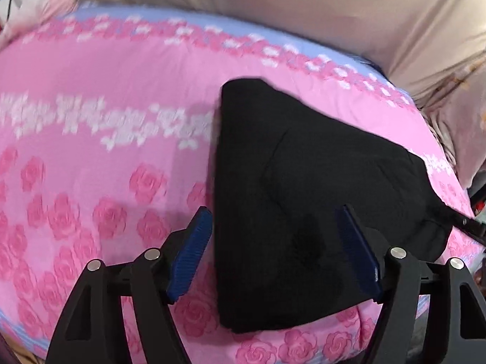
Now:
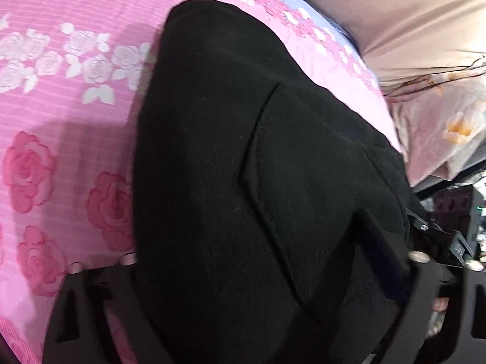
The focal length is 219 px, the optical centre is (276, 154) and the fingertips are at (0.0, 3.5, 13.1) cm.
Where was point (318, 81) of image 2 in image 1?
[343, 113]
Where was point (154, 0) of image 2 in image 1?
[206, 83]
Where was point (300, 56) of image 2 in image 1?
[324, 97]
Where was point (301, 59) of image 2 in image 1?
[325, 99]
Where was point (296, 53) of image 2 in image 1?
[320, 96]
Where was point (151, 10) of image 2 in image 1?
[206, 90]
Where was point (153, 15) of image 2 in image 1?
[208, 93]
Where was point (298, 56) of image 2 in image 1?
[321, 98]
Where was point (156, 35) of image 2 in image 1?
[215, 107]
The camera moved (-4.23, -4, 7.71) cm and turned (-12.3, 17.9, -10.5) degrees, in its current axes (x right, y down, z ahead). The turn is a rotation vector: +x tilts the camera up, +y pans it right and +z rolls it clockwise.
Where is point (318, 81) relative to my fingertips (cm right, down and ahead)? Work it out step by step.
In image 1: (343, 113)
Lens distortion: too large to triangulate
Depth ≈ 32.8 cm
Right of the camera ≈ 6.6 cm
Down from the camera ≈ -11.5 cm
From the fingertips = (right, down, depth) - fingertips = (6.6, -11.5, 32.8) - (0.0, 3.5, 13.1) = (6.6, -15.0, 19.7) cm
Would the fingertips close on that exact spot? no
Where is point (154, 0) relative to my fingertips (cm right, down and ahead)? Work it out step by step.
In image 1: (206, 83)
Lens distortion: too large to triangulate
Depth ≈ 14.6 cm
Right of the camera ≈ -11.7 cm
Down from the camera ≈ -14.7 cm
From the fingertips = (right, down, depth) - fingertips = (-11.7, -14.7, 14.6) - (0.0, 3.5, 13.1) = (-11.7, -18.2, 1.5) cm
Would the fingertips close on that exact spot? no
